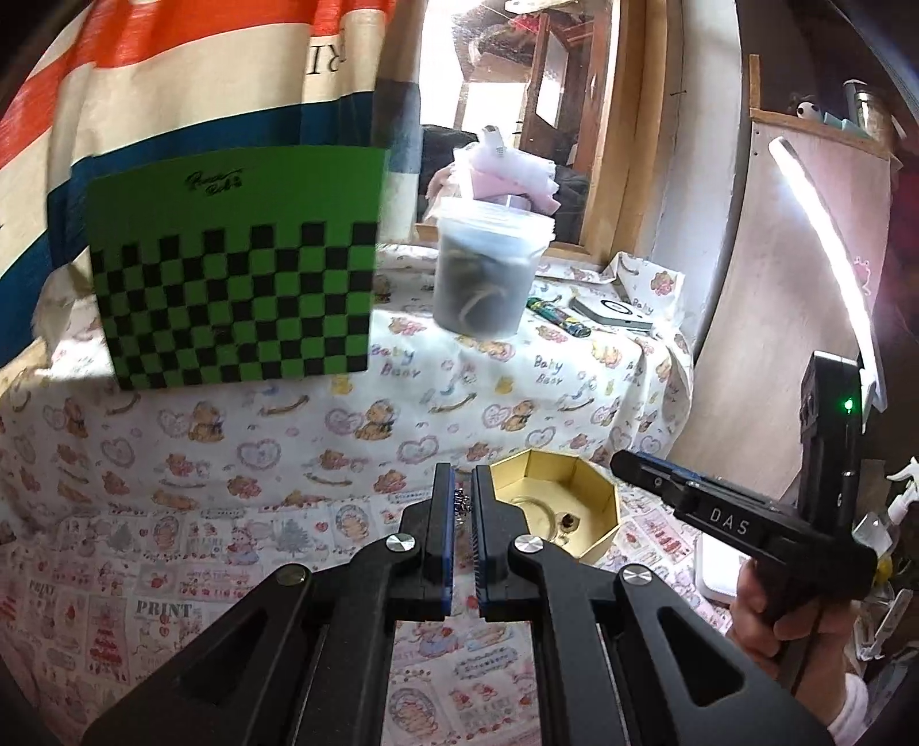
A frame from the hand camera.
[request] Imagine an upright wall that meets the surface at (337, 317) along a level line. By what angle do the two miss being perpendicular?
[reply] 86 degrees
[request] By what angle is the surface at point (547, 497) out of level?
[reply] 6 degrees
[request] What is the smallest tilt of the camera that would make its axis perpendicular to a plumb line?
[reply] 28 degrees
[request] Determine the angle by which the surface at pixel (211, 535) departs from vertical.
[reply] 90 degrees
